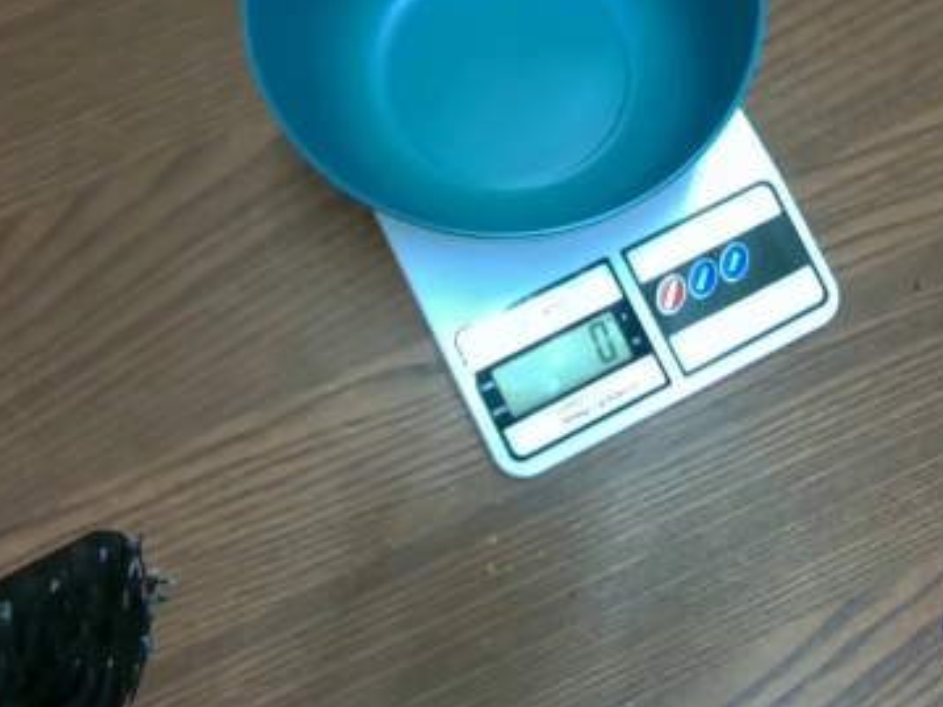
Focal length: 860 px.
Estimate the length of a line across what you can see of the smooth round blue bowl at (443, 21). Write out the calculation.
Physical size ≈ 16.5 cm
Opposite edges: (245, 21), (763, 21)
Size in pixels = 763 - 245 = 518 px
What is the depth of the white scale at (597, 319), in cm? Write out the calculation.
Physical size ≈ 15.2 cm
Opposite edges: (441, 354), (786, 190)
Size in pixels = sqrt((786 - 441)^2 + (354 - 190)^2) = 382 px
Distance from the camera = focal length * physical size / size in pixels = 860 * 15.2 / 382 = 34.2 cm
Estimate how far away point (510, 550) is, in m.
0.332
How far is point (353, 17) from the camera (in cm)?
32.5
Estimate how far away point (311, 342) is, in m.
0.348
